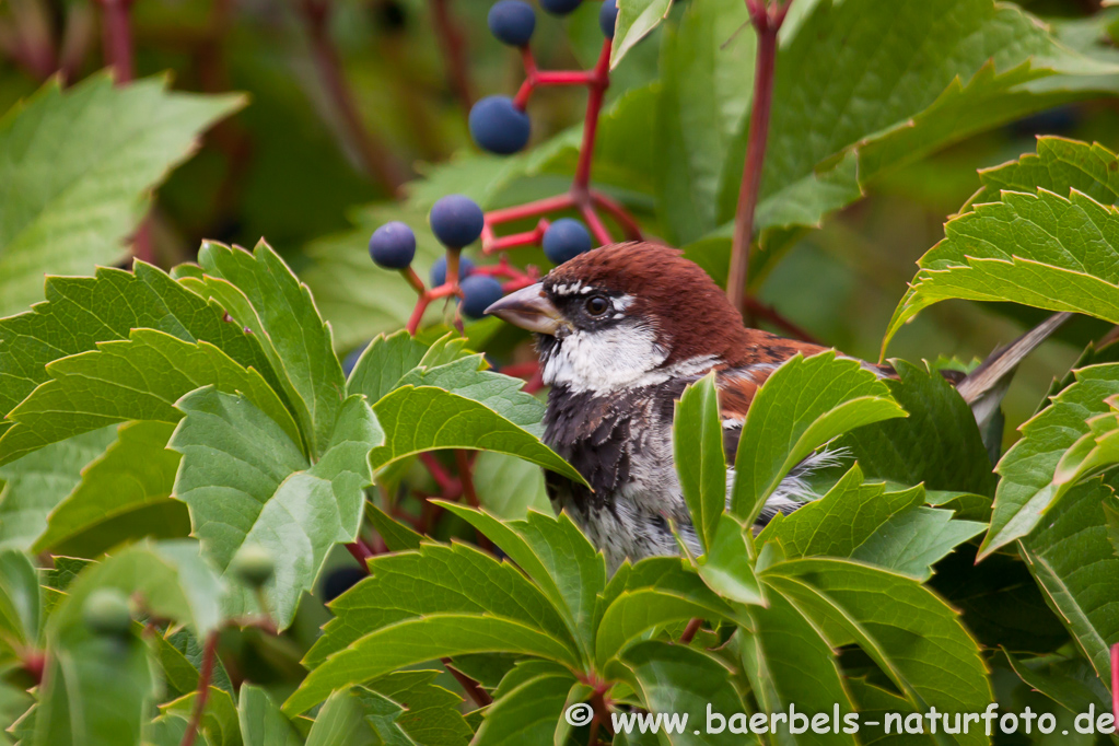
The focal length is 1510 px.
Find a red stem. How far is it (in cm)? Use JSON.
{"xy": [592, 115], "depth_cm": 24.2}
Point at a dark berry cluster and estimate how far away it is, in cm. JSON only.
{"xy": [452, 236], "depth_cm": 23.2}
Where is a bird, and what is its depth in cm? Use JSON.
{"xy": [642, 376], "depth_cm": 25.3}
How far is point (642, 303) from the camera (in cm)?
25.1
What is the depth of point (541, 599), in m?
0.177
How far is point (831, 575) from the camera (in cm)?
17.3
